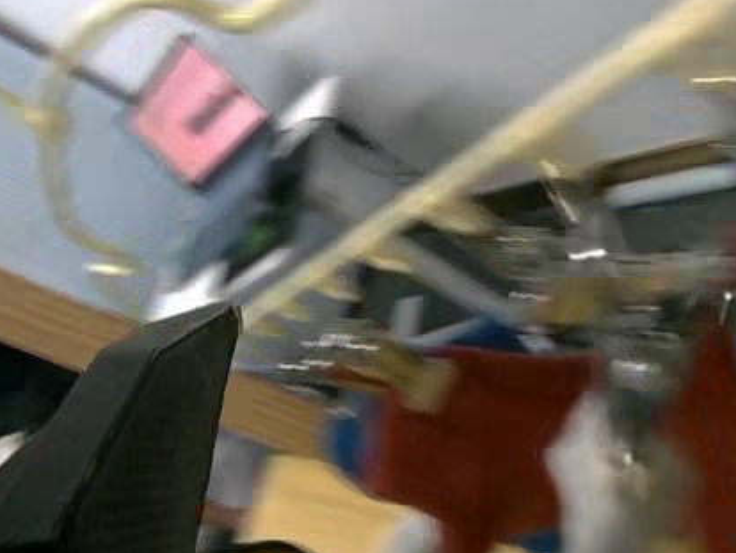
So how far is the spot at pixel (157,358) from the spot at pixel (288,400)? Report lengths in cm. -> 56.8 cm
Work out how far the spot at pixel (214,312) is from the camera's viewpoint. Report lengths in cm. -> 9.9 cm
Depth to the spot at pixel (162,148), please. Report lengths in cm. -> 143.1 cm
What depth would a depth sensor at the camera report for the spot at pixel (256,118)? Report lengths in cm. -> 125.1 cm
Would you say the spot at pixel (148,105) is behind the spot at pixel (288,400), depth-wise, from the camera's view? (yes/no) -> yes
